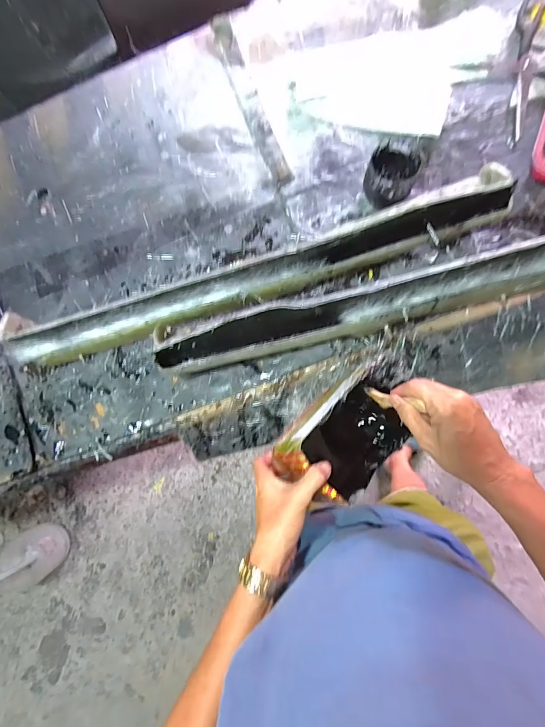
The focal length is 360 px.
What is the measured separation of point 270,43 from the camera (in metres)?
0.640

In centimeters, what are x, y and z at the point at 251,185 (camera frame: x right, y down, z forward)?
(-3.7, -31.1, 62.9)

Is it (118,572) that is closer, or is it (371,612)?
(371,612)

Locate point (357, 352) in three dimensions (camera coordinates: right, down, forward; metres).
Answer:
(0.139, -0.018, 0.583)

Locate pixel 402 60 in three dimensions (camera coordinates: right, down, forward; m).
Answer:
(0.215, -0.500, 0.594)

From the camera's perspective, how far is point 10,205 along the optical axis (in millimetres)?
682

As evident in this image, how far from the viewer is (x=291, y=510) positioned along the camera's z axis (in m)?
0.377

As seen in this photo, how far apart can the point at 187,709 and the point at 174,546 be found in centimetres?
108.9

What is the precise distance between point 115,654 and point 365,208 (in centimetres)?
168.4

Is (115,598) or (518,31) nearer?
(518,31)

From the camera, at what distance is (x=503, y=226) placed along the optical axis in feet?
1.867

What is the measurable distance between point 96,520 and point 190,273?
1147mm

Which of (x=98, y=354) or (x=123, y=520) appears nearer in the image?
(x=98, y=354)

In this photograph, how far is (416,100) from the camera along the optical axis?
591mm

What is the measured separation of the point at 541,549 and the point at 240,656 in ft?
0.898

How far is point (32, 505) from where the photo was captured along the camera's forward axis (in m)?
1.354

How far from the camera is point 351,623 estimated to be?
294mm

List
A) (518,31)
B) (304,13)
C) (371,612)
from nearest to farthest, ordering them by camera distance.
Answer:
(371,612) < (518,31) < (304,13)

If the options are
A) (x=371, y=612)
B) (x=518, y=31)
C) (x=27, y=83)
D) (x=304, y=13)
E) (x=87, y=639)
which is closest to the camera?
(x=371, y=612)

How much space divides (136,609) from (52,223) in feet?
4.355

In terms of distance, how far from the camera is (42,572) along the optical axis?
3.883ft

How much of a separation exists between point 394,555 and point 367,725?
17.2 centimetres

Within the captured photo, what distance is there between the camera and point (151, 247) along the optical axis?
25.26 inches
